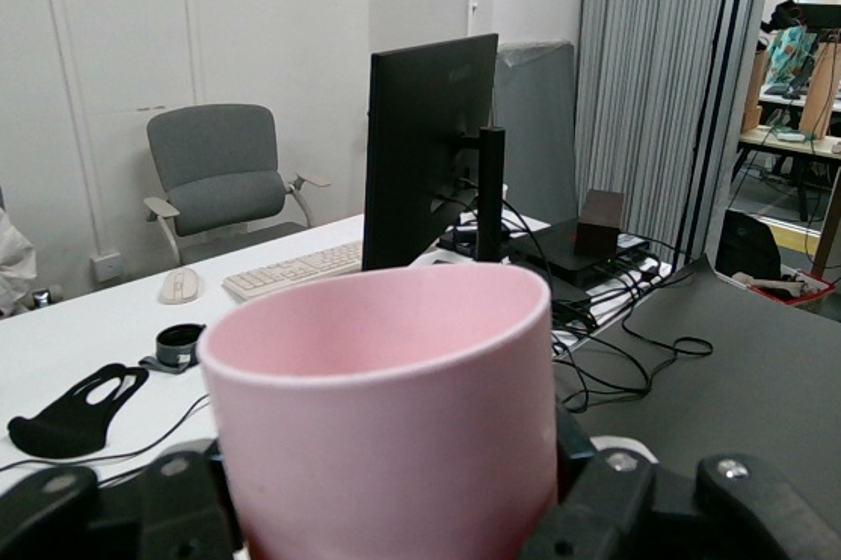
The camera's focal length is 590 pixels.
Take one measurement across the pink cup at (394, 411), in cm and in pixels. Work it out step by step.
Actual span ≈ 6.1 cm
Opposite edges: (213, 411), (554, 411)
Apparent span = 554 - 213 = 341 px
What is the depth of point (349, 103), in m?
2.677
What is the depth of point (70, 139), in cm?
191.1
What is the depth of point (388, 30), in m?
2.575
